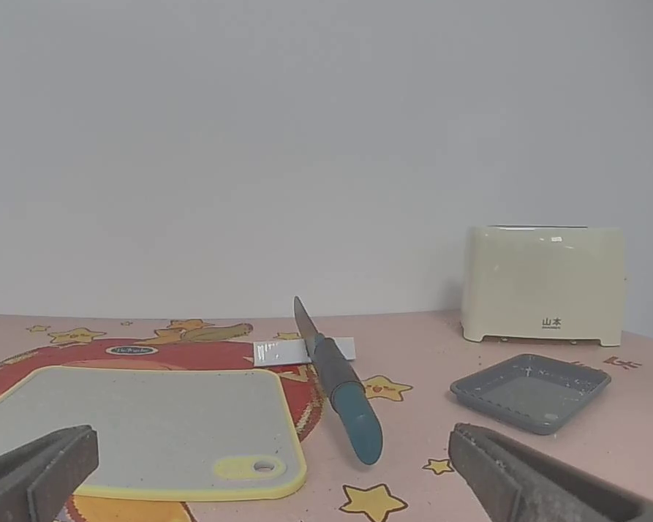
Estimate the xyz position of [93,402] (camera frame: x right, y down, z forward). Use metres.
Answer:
(-0.194, 0.124, 0.276)

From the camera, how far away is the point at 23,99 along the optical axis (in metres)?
0.504

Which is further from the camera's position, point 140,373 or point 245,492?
point 140,373

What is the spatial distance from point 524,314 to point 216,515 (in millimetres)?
461

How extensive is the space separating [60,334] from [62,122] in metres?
0.361

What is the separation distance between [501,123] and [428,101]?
17.4 centimetres

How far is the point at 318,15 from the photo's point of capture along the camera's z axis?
630mm

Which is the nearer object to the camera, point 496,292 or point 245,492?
point 245,492

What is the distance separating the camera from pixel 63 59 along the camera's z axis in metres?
0.517

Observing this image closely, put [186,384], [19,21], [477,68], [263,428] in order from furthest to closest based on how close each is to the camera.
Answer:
[477,68]
[19,21]
[186,384]
[263,428]

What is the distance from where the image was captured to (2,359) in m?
0.337

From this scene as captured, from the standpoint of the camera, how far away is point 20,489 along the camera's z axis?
0.055 m

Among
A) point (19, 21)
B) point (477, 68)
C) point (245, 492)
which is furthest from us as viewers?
point (477, 68)

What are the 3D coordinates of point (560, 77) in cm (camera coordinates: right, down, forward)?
(54.8, -40.9, 76.5)

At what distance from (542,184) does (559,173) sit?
57 millimetres

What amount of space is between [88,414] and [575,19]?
47.09 inches

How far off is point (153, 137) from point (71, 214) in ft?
0.630

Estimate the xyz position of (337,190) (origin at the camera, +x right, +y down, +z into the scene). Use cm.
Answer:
(2.1, -12.2, 65.9)

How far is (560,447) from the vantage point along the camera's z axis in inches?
9.67

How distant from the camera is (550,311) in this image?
48.7 cm

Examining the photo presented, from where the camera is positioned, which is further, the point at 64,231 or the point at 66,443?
the point at 64,231

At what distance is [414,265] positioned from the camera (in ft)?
2.308

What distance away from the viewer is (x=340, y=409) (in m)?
0.235
